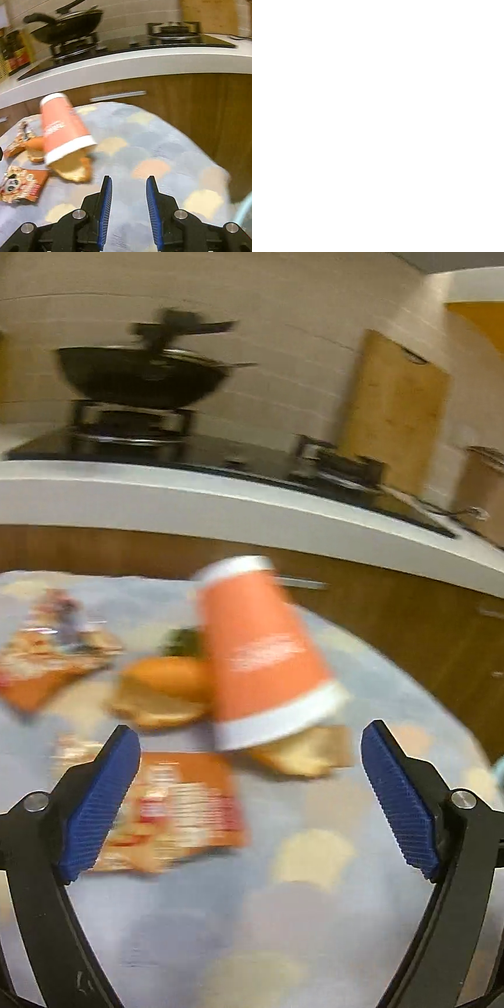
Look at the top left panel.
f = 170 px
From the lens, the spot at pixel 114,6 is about 75.5 centimetres away.
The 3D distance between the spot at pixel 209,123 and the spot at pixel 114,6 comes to 75.9 centimetres.
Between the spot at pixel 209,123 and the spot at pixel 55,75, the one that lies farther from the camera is the spot at pixel 209,123.
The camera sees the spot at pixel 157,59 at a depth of 37.1 centimetres.
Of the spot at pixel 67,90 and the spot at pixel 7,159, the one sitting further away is the spot at pixel 67,90.
